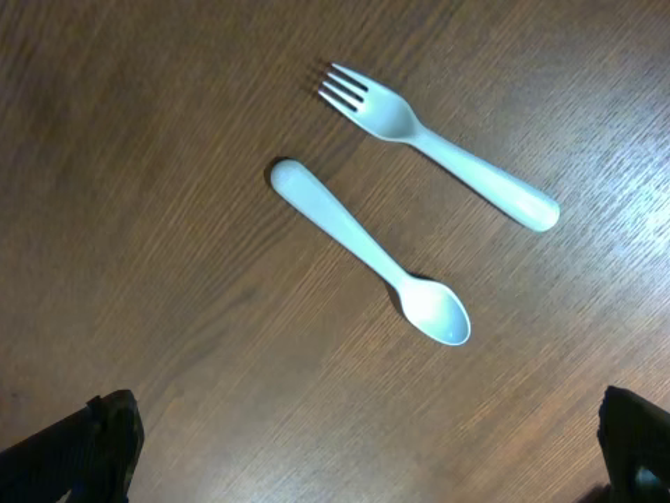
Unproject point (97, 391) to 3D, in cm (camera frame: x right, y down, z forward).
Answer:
(-16.8, 9.9, 32.8)

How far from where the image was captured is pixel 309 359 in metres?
0.313

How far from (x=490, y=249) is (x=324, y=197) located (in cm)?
10.9

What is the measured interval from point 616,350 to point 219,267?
0.275 m

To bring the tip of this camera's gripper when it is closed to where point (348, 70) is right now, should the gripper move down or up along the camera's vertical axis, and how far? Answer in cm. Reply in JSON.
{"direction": "up", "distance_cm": 13.2}

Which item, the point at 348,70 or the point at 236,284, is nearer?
the point at 348,70

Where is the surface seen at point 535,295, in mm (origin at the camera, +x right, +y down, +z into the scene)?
(132, 29, 292)

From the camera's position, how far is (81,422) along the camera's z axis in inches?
3.14

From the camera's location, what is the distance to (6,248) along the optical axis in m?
0.293

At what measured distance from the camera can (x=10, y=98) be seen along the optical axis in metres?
0.262

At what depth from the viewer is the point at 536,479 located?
34.5 centimetres

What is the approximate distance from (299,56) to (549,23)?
137 millimetres

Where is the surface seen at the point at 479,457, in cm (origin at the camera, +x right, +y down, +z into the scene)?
(11.0, 15.7, 33.8)

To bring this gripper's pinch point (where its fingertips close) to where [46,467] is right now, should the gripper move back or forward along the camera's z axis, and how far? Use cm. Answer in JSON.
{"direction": "back", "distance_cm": 2.4}

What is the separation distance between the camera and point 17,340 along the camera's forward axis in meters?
0.315

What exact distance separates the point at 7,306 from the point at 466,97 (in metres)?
0.319

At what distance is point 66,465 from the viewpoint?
2.95 inches

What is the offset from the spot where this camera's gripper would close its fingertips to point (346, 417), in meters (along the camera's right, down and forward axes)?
(0.004, 0.086, 0.234)

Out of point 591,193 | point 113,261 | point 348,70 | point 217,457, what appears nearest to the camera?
point 348,70

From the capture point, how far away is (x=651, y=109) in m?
0.250

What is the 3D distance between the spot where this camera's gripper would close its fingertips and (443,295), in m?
0.203

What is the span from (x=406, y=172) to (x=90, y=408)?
0.216 metres

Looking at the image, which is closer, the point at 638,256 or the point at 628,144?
the point at 628,144

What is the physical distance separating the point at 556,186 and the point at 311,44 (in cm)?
16.5

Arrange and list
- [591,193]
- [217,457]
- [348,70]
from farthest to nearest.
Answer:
1. [217,457]
2. [591,193]
3. [348,70]

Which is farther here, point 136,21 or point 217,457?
point 217,457

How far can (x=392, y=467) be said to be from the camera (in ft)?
1.127
